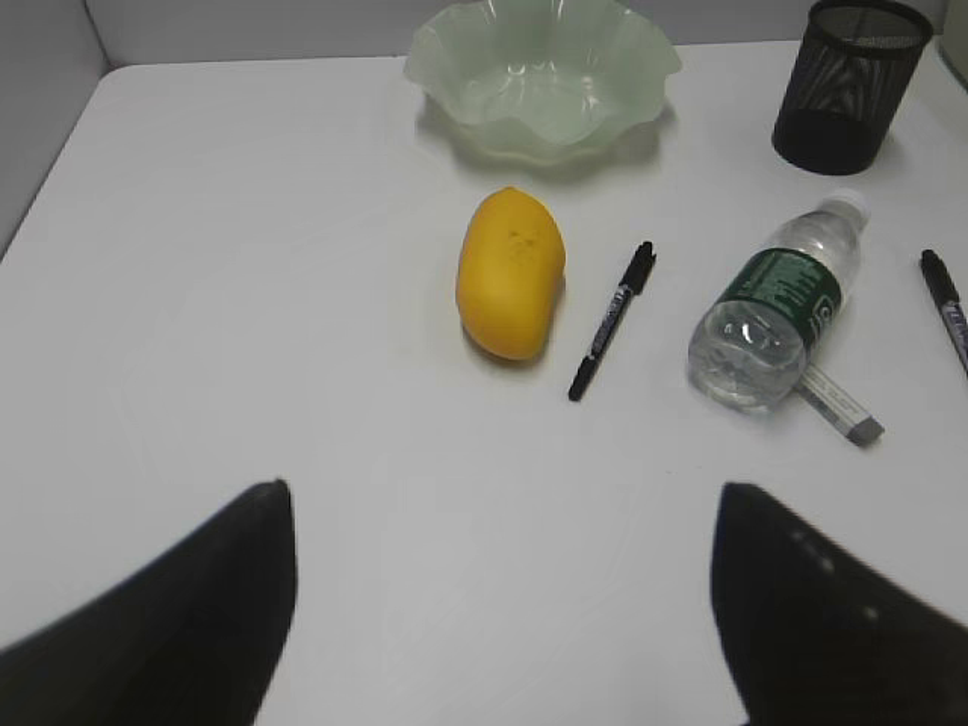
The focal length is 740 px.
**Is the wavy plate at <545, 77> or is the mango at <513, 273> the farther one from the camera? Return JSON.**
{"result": "wavy plate"}

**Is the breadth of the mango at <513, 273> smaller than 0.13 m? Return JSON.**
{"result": true}

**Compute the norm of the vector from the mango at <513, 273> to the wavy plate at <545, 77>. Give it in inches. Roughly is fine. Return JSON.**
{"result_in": 12}

